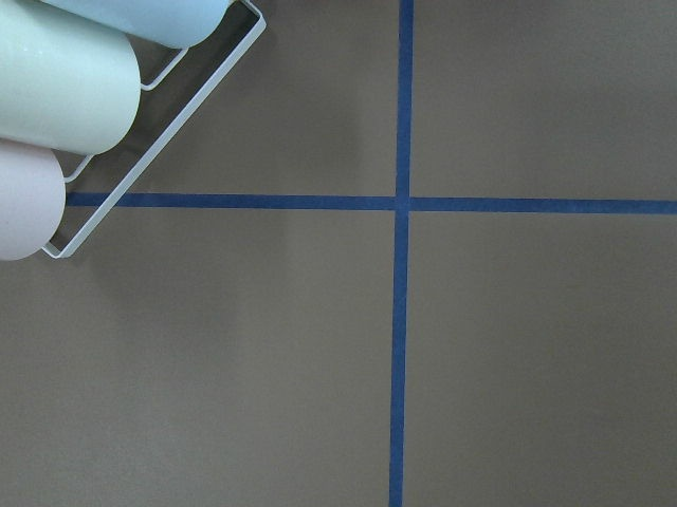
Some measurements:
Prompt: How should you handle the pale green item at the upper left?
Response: Grip its rounded side gently and lift it clear without bumping the pieces on either side of it.

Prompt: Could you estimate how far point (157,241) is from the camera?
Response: 35.7 centimeters

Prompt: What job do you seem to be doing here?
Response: It looks like you are placing cups on a rack or taking them off it.

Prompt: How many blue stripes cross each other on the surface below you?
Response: Two stripes

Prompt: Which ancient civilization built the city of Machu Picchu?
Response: The Inca built Machu Picchu in the 15th century.

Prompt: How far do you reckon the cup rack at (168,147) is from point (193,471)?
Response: 24.0 centimeters

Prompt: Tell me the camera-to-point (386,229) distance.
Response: 35.2 centimeters

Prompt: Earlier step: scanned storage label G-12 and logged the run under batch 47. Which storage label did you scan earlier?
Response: Label G-12

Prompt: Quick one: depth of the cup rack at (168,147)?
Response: 35.3 centimeters

